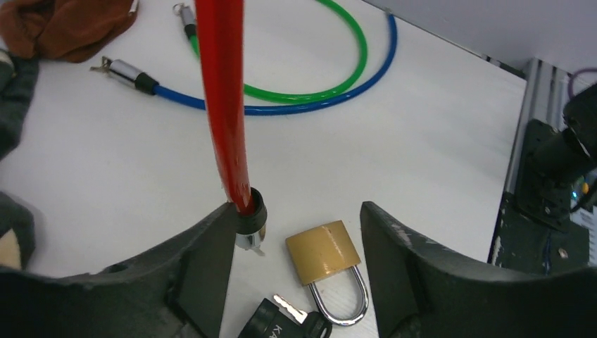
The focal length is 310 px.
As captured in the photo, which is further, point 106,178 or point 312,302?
point 106,178

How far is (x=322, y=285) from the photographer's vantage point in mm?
309

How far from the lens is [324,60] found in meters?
0.498

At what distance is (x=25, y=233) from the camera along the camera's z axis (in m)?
0.264

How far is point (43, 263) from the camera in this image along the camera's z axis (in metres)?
0.277

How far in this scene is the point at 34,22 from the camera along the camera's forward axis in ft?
1.225

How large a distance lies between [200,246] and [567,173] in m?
0.497

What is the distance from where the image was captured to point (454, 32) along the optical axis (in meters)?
0.655

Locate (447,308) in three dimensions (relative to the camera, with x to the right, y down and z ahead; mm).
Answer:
(29, 28, 61)

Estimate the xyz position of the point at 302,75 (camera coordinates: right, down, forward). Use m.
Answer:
(-0.001, -0.146, 0.470)

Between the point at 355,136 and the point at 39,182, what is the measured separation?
371 millimetres

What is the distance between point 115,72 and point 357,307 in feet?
1.337

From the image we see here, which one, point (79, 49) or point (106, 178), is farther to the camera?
point (79, 49)

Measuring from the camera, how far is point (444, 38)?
0.670 meters

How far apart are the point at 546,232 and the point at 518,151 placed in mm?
134

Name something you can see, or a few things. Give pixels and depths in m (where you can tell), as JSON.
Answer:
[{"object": "blue cable", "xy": [281, 110]}, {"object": "black padlock", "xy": [277, 324], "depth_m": 0.261}, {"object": "brass padlock", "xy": [327, 253], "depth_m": 0.312}, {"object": "green cable", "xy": [351, 79]}]

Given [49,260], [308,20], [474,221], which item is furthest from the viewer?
[308,20]

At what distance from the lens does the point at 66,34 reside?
1.279ft
